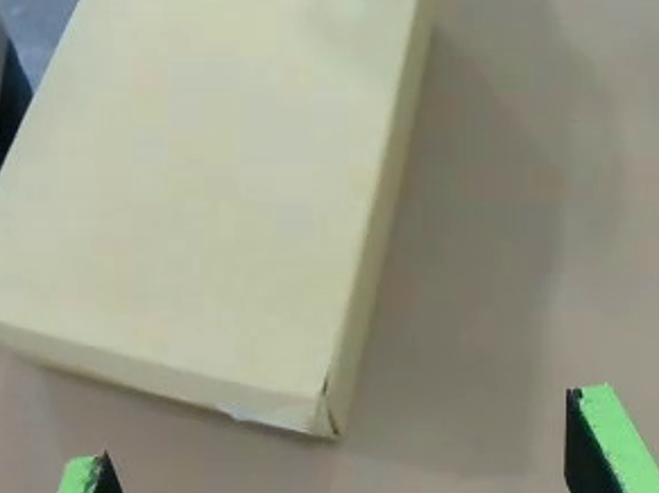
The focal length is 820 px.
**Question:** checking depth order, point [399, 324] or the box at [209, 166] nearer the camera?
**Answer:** box at [209, 166]

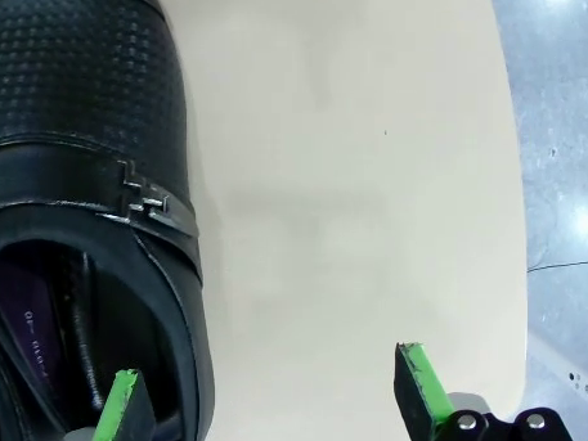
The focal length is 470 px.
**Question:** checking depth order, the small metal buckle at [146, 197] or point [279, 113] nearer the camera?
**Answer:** small metal buckle at [146, 197]

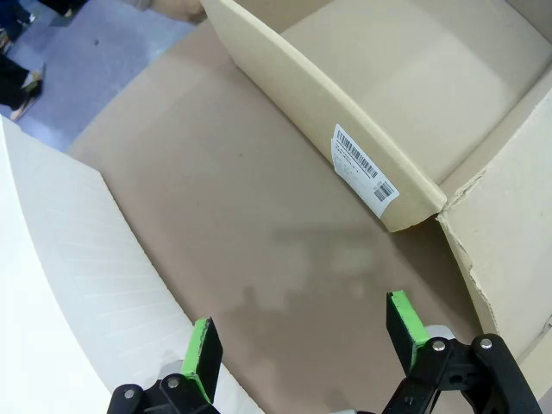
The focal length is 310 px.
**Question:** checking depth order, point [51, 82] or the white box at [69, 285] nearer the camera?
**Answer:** white box at [69, 285]

